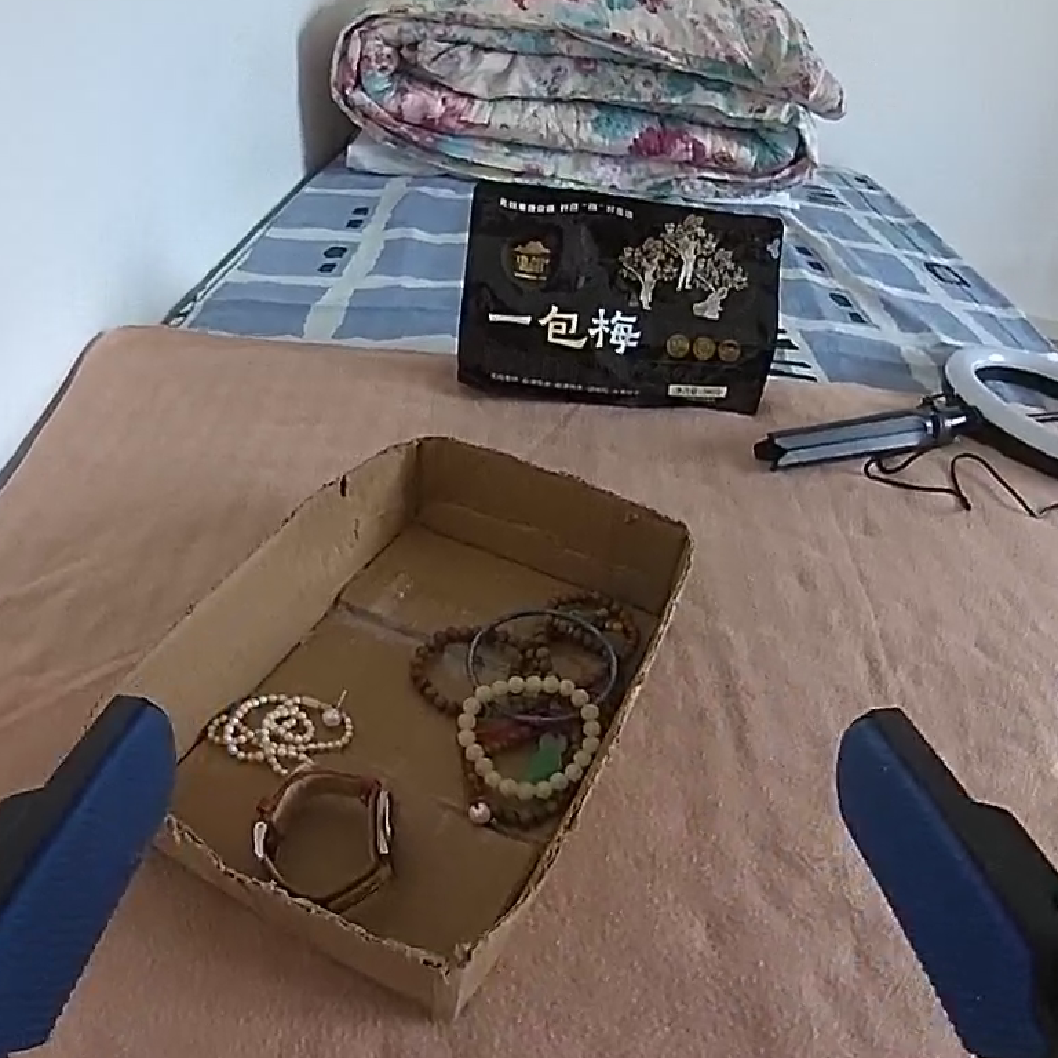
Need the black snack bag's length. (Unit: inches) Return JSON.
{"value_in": 9.3}

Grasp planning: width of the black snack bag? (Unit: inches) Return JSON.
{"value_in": 6.1}

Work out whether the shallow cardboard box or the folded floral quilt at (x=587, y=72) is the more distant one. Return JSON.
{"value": "folded floral quilt"}

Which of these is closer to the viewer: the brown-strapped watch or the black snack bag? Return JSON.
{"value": "brown-strapped watch"}

